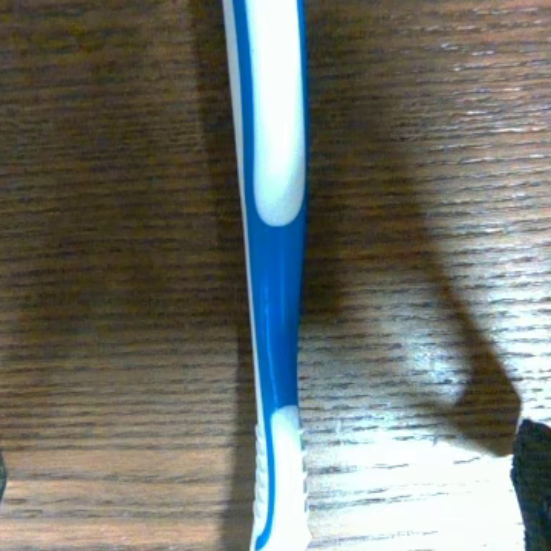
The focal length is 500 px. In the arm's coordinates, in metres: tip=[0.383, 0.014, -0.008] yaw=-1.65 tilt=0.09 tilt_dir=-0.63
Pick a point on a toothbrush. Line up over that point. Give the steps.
Toothbrush: pixel (264, 22)
Where the gripper would land: (238, 444)
Offset right in the image ≈ 0.002 m
Offset up in the image ≈ 0.074 m
Image right, in the arm's axes = (cos(yaw), sin(yaw)) = (cos(-1.65), sin(-1.65)) = (-0.079, -0.997)
Image up, in the arm's axes = (-sin(yaw), cos(yaw)) = (0.997, -0.079)
Move = offset right × image right + offset up × image up = 0.002 × (-0.079, -0.997) + 0.074 × (0.997, -0.079) = (0.074, -0.008) m
New position = tip + move = (0.383, 0.014) + (0.074, -0.008) = (0.457, 0.006) m
Distance to move = √(0.074² + (-0.008)²) = 0.074 m
Already lined up (within 0.02 m)? 0.074 ≥ 0.02, so no
